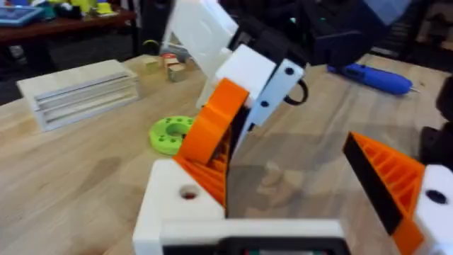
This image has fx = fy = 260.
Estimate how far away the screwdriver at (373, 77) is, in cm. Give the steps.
True size: about 4.2 cm
Edges: (371, 87), (376, 70)
Size in pixels = sqrt((376 - 371)^2 + (87 - 70)^2) = 18 px
Depth = focal length * true size / size in pixels = 260 * 4.2 / 18 = 60.7 cm
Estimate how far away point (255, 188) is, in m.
0.369
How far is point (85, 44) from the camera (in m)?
3.065
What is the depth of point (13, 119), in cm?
46.7
